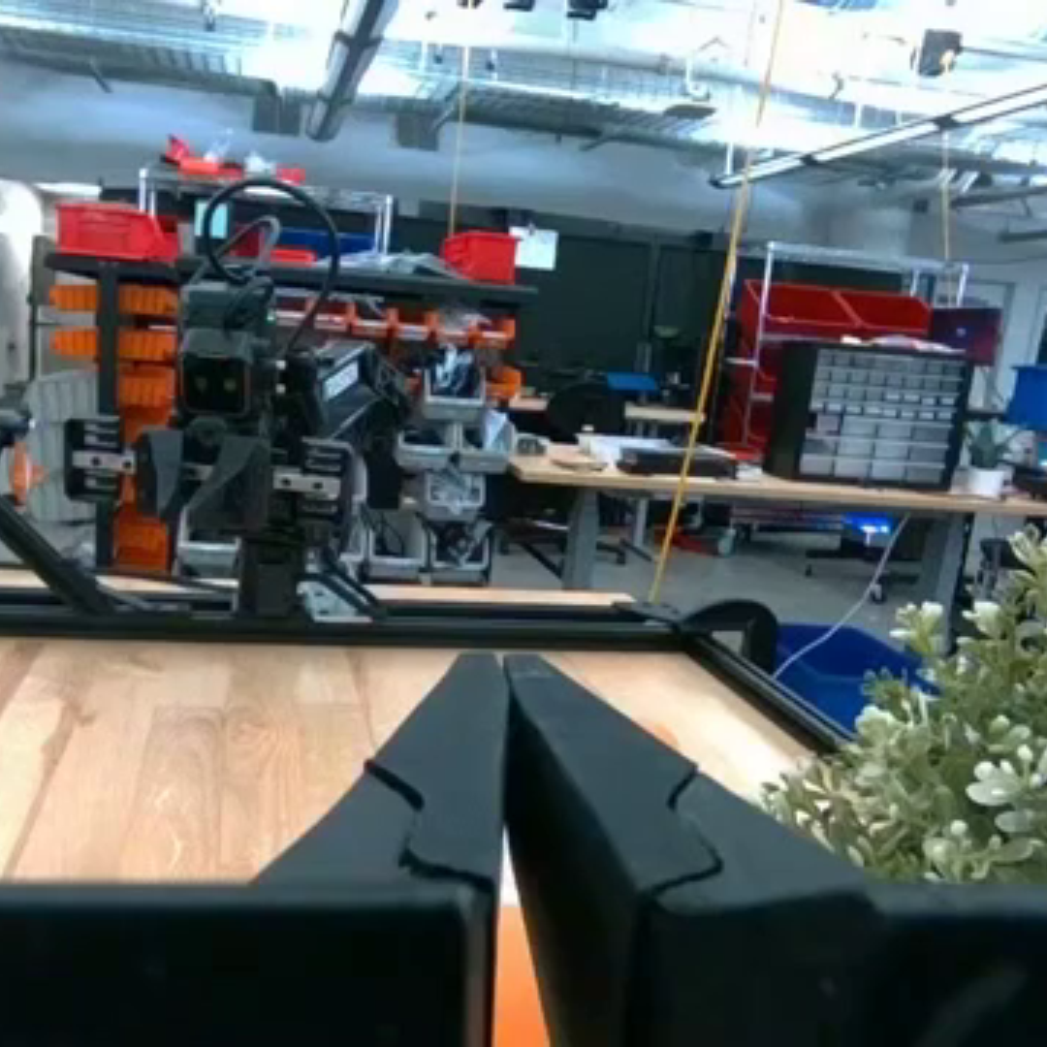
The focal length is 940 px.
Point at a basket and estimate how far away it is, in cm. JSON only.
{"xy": [478, 251], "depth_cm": 223.9}
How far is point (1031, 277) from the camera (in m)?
4.510
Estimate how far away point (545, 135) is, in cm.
445.8
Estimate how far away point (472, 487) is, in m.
2.259
